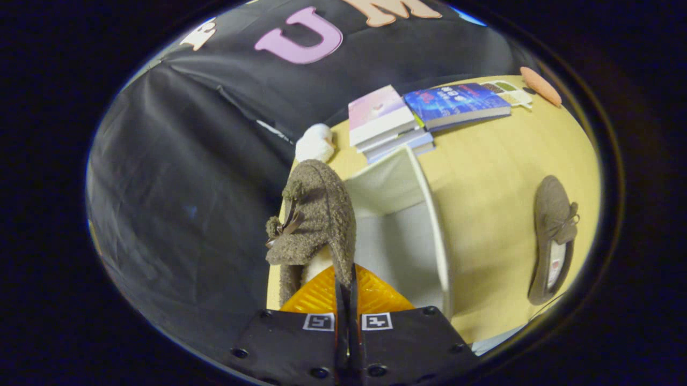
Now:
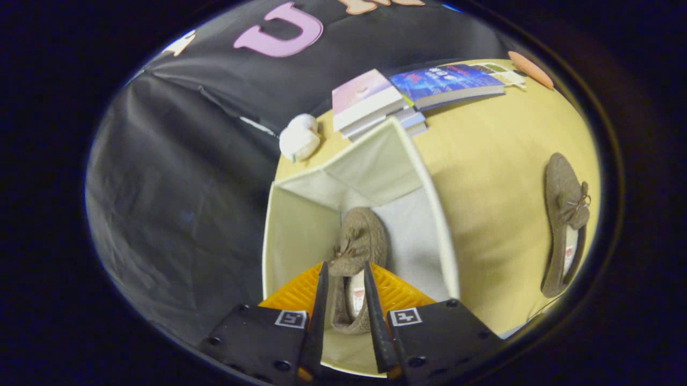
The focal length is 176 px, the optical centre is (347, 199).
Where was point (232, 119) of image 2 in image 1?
[249, 121]
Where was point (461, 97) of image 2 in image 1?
[468, 119]
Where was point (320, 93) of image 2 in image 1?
[335, 102]
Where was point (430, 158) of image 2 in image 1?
[433, 176]
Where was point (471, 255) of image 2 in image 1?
[464, 266]
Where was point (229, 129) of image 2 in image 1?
[246, 130]
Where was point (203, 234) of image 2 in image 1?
[212, 230]
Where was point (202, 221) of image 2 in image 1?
[213, 218]
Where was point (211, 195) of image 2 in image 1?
[223, 193]
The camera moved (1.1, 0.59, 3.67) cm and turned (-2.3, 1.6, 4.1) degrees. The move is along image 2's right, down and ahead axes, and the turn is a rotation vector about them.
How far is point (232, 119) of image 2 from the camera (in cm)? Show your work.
In image 1: (249, 121)
Lens distortion: too large to triangulate
Estimated depth ≈ 61.2 cm
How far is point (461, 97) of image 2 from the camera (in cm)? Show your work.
In image 1: (468, 119)
Lens distortion: too large to triangulate
Estimated depth ≈ 24.0 cm
